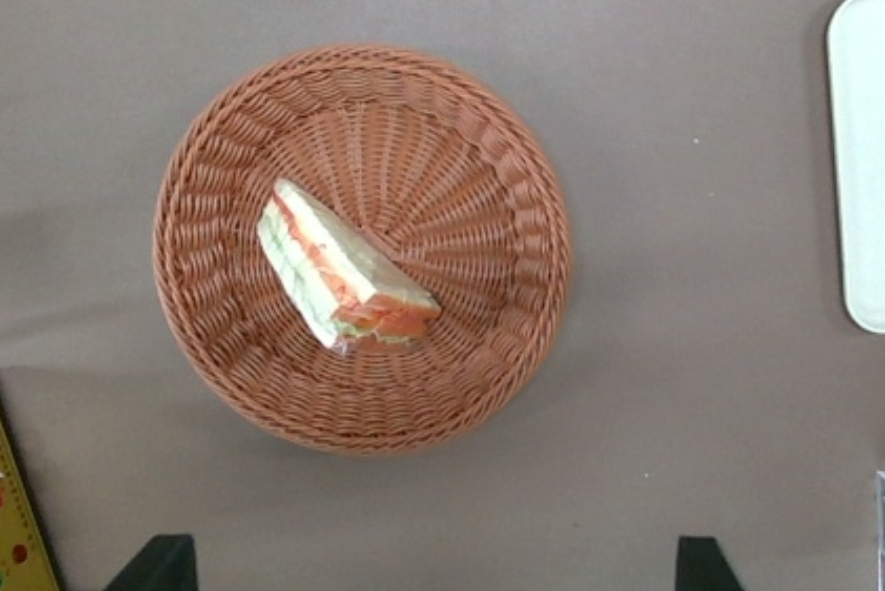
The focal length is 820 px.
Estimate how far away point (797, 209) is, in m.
0.64
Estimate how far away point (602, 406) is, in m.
0.67
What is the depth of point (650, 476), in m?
0.68
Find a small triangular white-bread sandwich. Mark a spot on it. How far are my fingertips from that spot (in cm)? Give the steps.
Where the fingertips would meet: at (443, 550), depth ≈ 16.3 cm
Small triangular white-bread sandwich: at (341, 270), depth ≈ 52.0 cm
Forward = object depth - fingertip depth = 52.0 - 16.3 = 35.7 cm
Right of the fingertips ≈ -9.1 cm
Down from the fingertips ≈ -6.4 cm
Straight-line distance = √(forward² + right² + down²) = √(35.7² + (-9.1)² + (-6.4)²) = 37.4 cm
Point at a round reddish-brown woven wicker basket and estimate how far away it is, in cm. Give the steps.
Position in the image: (225, 310)
Edges: (154, 250), (570, 250)
Size in pixels = 570 - 154 = 416 px
Physical size ≈ 29.2 cm
Distance = focal length · physical size / size in pixels = 820 · 29.2 / 416 = 57.6 cm
